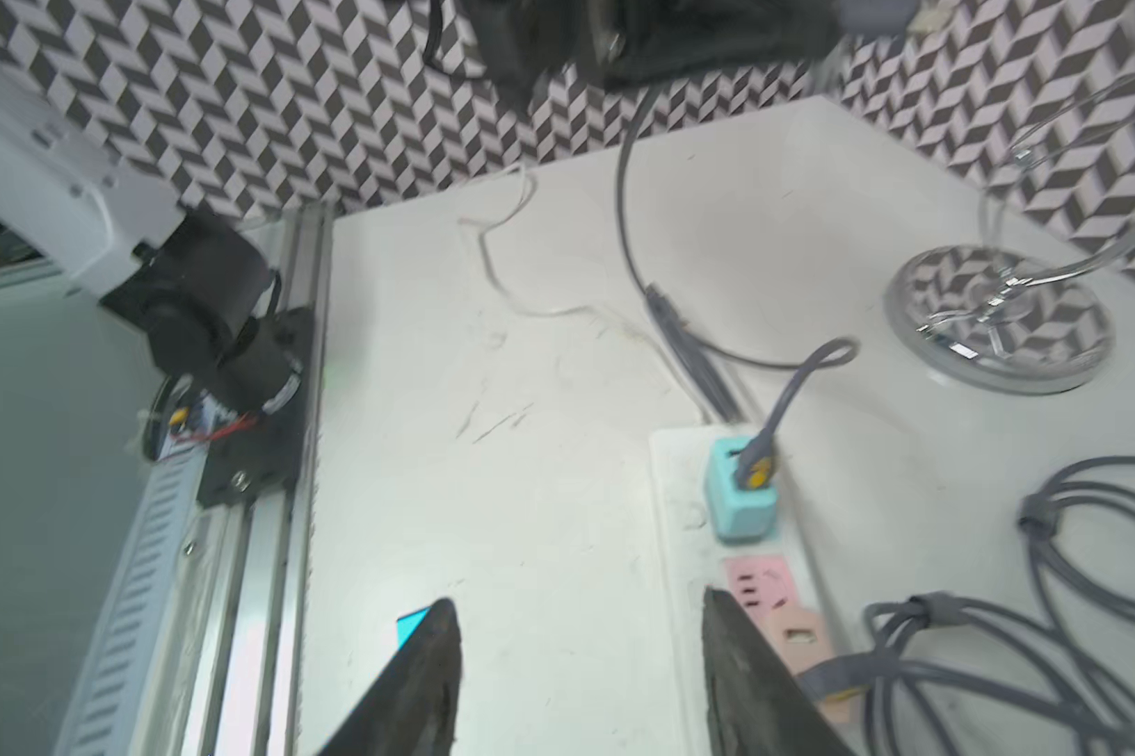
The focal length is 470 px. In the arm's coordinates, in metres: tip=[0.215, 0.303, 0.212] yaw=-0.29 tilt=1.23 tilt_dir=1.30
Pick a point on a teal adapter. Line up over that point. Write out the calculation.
Teal adapter: at (742, 493)
Going straight down, the gripper lands at: (567, 752)
Offset right in the image: about 0.096 m
Offset up in the image: about 0.094 m
Image right, in the arm's axes = (cos(yaw), sin(yaw)) = (cos(-0.29), sin(-0.29)) = (0.958, -0.286)
Image up, in the arm's axes = (-sin(yaw), cos(yaw)) = (0.286, 0.958)
Move = offset right * image right + offset up * image up = 0.096 * (0.958, -0.286) + 0.094 * (0.286, 0.958) = (0.119, 0.063) m
Goal = tip + move = (0.215, 0.303) + (0.119, 0.063) = (0.334, 0.366) m
Length of the move = sqrt(0.119^2 + 0.063^2) = 0.135 m
Lined up before the move (within 0.02 m)? 0.135 >= 0.02, so no
